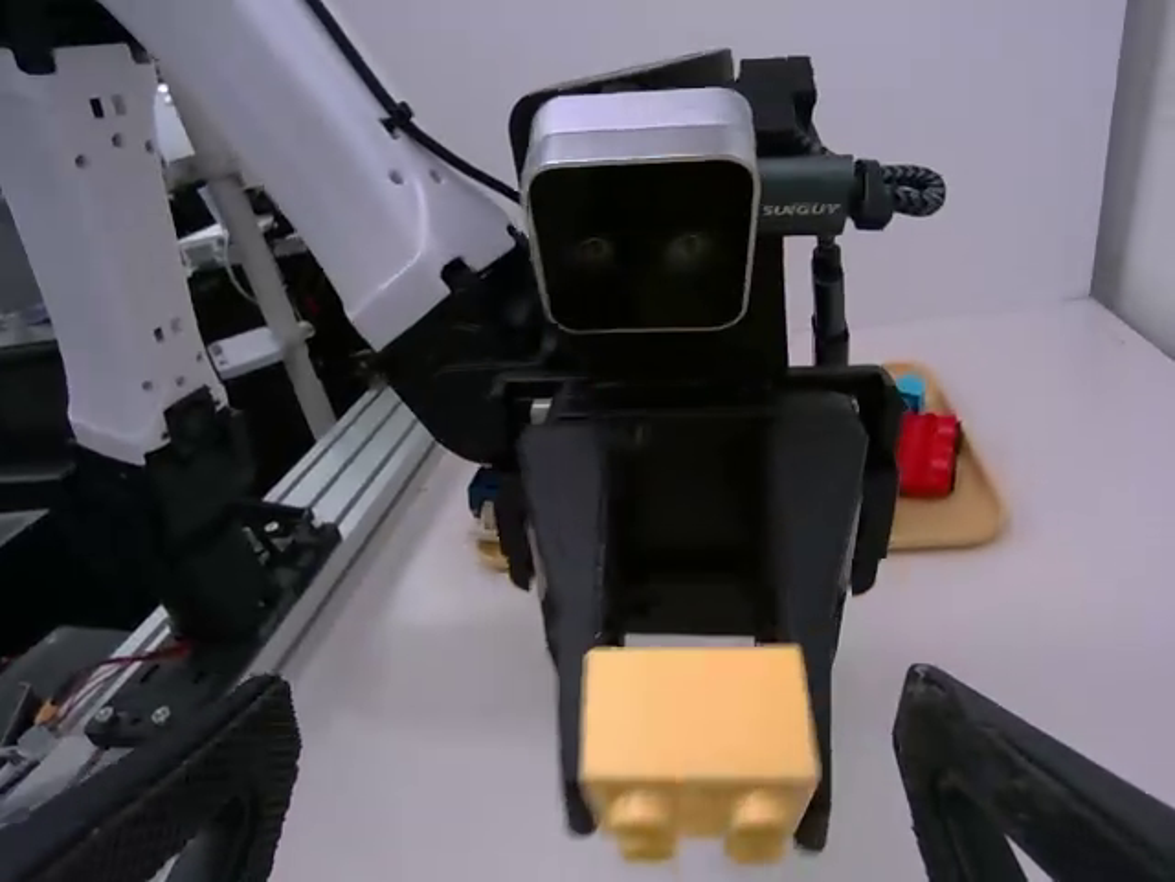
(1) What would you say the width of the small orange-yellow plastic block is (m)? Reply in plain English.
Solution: I'd say 0.032 meters.
